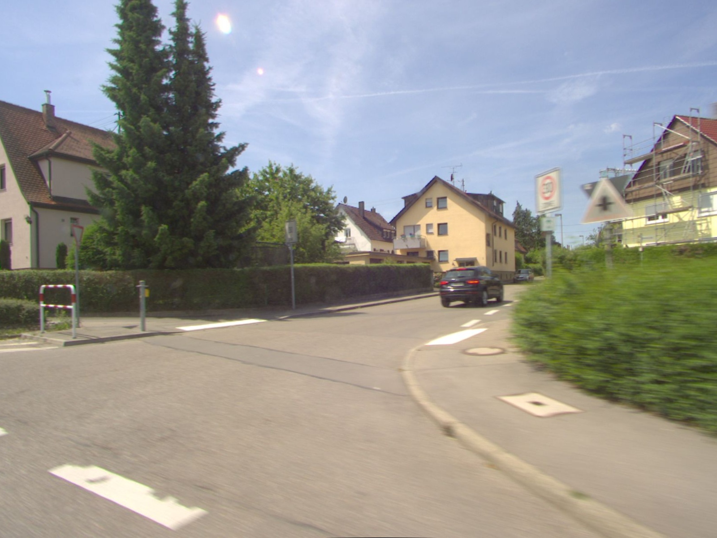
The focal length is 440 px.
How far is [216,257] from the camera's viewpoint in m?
17.2

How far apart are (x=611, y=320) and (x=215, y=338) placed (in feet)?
29.0

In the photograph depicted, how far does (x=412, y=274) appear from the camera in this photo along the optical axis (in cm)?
2788

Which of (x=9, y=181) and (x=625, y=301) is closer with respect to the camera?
(x=625, y=301)

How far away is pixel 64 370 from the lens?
7.38 m

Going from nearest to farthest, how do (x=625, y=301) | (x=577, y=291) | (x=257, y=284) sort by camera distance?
(x=625, y=301)
(x=577, y=291)
(x=257, y=284)

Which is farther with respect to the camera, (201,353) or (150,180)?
(150,180)

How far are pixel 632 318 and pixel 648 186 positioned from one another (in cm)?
3159

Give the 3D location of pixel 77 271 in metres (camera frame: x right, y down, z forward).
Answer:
(-10.19, 0.07, 16.47)

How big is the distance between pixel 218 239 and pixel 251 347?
8.38 m

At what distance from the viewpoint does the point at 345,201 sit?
190ft

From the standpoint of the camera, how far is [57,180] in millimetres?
24183

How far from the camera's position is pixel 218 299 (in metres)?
16.2

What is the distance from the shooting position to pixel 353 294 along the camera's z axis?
2183 cm

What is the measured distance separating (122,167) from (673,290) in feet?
56.7

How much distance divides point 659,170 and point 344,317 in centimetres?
2749

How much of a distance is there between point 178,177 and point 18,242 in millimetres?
13332

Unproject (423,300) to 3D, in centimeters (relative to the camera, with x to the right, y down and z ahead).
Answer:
(353, 162, 2346)

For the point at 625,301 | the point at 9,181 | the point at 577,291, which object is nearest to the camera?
the point at 625,301

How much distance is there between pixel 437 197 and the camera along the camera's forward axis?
4577 centimetres

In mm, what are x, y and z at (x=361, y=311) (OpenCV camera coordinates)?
(129, 1633, 17627)

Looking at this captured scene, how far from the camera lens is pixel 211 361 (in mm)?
7943

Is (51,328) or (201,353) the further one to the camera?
(51,328)
